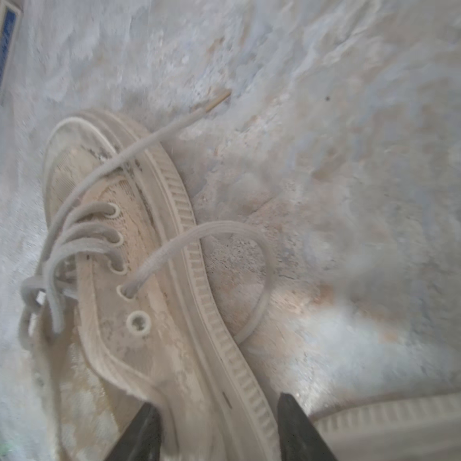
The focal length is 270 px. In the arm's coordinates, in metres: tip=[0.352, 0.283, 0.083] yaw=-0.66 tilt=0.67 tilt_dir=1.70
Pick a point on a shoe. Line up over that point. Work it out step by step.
Shoe: pixel (131, 221)
Going straight down, the gripper lands at: (279, 345)
Error right in the image ≈ -0.069 m
Error up in the image ≈ 0.066 m
Image right, in the arm's axes = (cos(yaw), sin(yaw)) = (cos(-0.66), sin(-0.66)) = (0.790, -0.613)
Image up, in the arm's axes = (-sin(yaw), cos(yaw)) = (0.613, 0.790)
Move = error right * image right + error up * image up = -0.069 * (0.790, -0.613) + 0.066 * (0.613, 0.790) = (-0.014, 0.094) m
Target = tip + move = (0.352, 0.283) + (-0.014, 0.094) = (0.338, 0.377) m
Length of the move = sqrt((-0.014)^2 + 0.094^2) = 0.095 m
Lined up already (within 0.02 m)? 0.095 >= 0.02, so no
